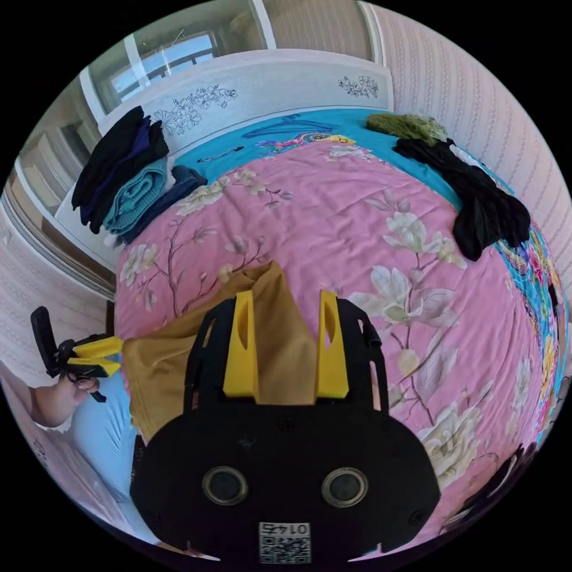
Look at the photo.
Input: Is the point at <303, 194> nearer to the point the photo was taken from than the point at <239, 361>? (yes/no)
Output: No.
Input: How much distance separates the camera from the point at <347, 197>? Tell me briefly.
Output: The point at <347, 197> is at a depth of 264 mm.
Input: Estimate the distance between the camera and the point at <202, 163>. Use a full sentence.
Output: From the look of it, the point at <202, 163> is 473 mm from the camera.
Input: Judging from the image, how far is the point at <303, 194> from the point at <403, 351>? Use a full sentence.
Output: The point at <303, 194> and the point at <403, 351> sit about 301 mm from each other.
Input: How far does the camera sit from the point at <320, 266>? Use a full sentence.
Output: From the look of it, the point at <320, 266> is 218 mm from the camera.
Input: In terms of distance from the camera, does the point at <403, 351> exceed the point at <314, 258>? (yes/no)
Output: No.
